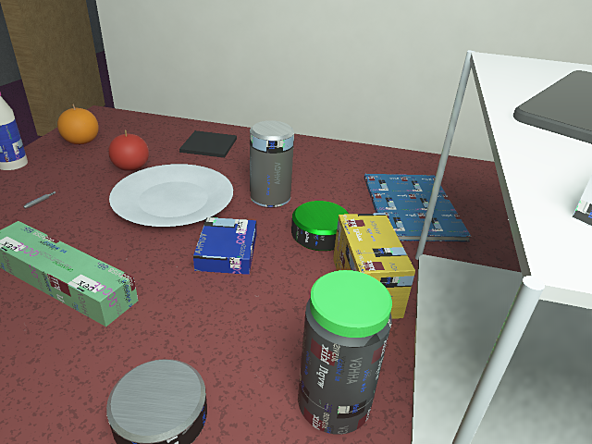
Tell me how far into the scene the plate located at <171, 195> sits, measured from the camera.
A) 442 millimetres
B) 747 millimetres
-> B) 747 millimetres
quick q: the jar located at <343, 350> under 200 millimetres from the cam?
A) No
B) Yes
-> A) No
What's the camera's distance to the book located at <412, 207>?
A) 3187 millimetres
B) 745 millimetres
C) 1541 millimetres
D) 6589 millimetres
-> B) 745 millimetres
